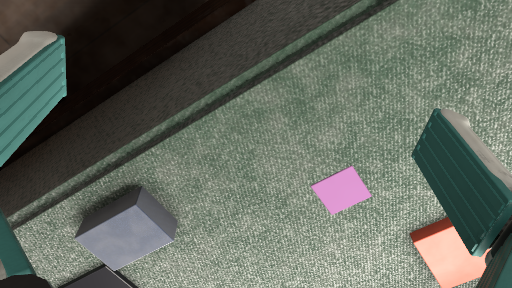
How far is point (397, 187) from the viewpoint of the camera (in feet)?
2.430

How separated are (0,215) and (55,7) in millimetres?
1246

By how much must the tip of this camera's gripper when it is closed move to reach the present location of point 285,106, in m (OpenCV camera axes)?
(0.046, -0.040, 0.481)

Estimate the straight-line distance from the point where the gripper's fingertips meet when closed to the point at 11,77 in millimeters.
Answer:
84

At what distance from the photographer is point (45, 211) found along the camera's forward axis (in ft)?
2.506

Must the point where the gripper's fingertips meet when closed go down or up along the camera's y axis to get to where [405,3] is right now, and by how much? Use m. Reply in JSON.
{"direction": "up", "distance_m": 0.170}

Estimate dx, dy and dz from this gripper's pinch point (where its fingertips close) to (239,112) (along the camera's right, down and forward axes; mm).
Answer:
(-24, -31, 486)

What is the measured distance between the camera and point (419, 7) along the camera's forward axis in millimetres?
573

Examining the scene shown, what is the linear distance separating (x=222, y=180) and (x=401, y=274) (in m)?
0.426

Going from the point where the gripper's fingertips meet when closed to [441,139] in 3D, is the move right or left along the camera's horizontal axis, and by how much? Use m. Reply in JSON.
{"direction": "right", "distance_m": 0.073}

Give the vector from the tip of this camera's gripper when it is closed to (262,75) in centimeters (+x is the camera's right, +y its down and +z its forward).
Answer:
(1.1, -8.6, 47.5)

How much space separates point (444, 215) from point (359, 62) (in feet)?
1.158

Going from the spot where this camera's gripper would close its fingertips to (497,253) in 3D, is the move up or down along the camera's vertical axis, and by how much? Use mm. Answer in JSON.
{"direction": "down", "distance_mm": 50}

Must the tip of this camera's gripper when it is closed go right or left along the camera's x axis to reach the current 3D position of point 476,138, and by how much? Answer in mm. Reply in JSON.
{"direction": "right", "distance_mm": 82}

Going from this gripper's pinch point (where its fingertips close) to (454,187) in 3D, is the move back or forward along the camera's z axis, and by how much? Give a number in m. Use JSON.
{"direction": "back", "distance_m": 0.021}

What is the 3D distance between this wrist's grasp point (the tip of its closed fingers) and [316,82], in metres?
0.475

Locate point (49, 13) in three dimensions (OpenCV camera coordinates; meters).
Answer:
(-0.564, -0.356, 1.168)

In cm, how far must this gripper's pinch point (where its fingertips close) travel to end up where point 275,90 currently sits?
47.2

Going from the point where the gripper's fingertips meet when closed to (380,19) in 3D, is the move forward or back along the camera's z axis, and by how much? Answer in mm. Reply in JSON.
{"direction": "forward", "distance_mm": 410}

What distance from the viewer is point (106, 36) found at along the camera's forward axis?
1204 millimetres
